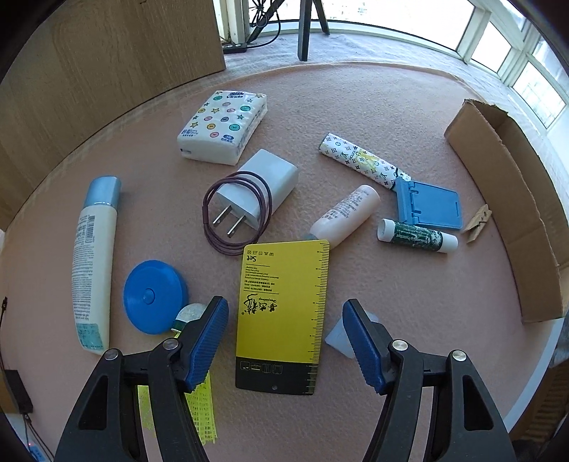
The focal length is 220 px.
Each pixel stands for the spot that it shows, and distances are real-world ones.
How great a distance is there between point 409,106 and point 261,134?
0.198m

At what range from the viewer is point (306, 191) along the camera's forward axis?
0.159 m

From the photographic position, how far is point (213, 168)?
165mm

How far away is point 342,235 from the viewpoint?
0.134m

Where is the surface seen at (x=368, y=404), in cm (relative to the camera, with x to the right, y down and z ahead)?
(5.6, 10.9, 10.9)

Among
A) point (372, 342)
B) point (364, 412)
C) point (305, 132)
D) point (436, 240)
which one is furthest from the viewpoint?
point (305, 132)

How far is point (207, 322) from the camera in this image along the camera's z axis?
0.091m

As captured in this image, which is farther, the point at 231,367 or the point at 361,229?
the point at 361,229

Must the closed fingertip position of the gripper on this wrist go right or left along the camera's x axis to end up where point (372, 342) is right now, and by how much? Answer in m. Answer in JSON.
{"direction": "right", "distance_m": 0.035}

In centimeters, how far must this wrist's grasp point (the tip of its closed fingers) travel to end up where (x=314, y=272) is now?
2.5

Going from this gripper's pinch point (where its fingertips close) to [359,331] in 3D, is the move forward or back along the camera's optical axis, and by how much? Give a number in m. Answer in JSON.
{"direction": "back", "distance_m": 0.041}

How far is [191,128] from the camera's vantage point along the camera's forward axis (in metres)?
0.147

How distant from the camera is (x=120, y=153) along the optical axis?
0.177 metres

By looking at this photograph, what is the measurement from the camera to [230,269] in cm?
13.9

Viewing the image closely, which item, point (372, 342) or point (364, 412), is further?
point (364, 412)

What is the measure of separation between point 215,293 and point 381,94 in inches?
11.34

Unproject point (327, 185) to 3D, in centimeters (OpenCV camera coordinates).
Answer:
(3.2, -4.3, 16.1)

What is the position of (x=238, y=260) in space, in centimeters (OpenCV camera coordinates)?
(-3.1, 1.2, 14.2)

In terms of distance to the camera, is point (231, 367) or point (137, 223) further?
point (137, 223)

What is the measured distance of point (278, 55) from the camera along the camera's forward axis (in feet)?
0.805

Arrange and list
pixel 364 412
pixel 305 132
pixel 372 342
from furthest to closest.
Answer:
pixel 305 132
pixel 364 412
pixel 372 342

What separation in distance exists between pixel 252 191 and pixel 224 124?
69 mm

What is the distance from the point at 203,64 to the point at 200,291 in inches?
11.35

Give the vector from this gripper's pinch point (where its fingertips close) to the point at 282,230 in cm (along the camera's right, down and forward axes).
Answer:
(-0.2, -4.2, 1.8)

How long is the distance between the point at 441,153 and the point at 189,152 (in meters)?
0.254

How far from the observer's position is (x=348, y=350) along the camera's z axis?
0.376ft

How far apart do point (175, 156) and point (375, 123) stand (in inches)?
7.87
